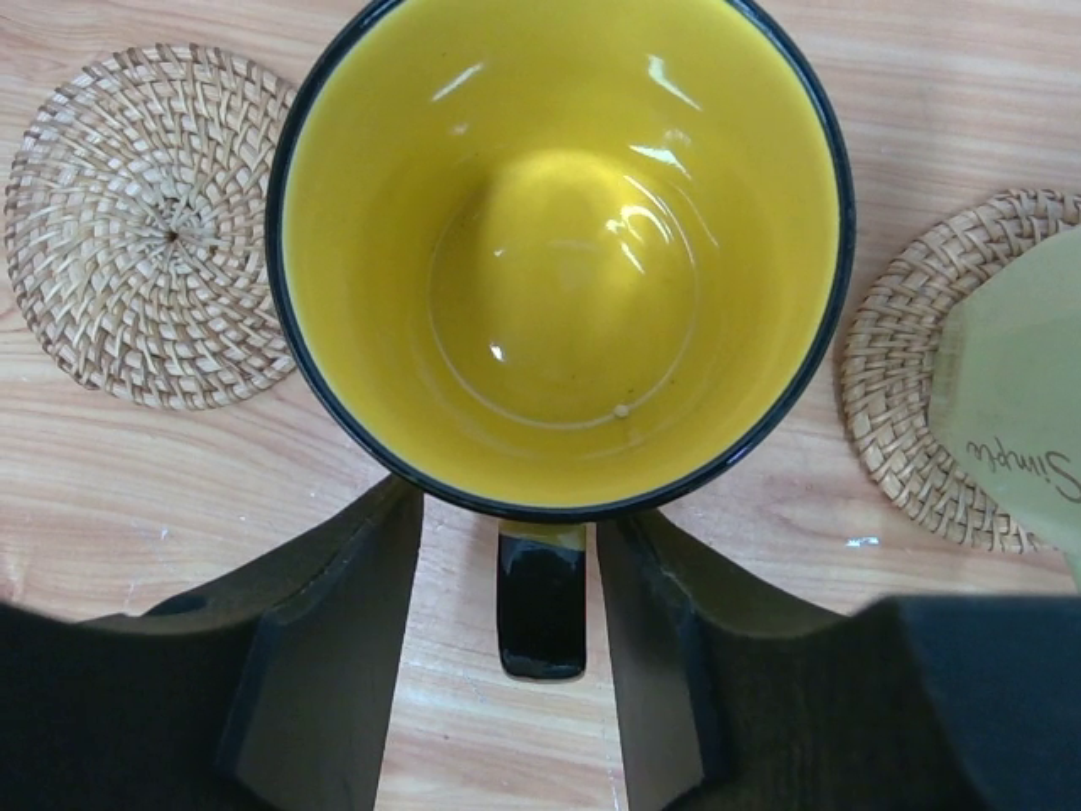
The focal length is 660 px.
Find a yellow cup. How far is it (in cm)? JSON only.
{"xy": [561, 220], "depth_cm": 15.5}
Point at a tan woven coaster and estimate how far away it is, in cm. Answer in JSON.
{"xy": [132, 237], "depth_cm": 19.2}
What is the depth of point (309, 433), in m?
0.197
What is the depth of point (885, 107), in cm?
18.4
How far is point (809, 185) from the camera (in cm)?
10.0
